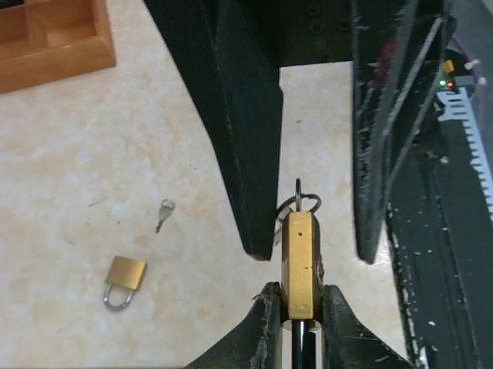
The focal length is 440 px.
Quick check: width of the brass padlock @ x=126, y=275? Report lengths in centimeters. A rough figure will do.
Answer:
4 centimeters
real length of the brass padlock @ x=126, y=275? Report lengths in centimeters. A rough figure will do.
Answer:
6 centimeters
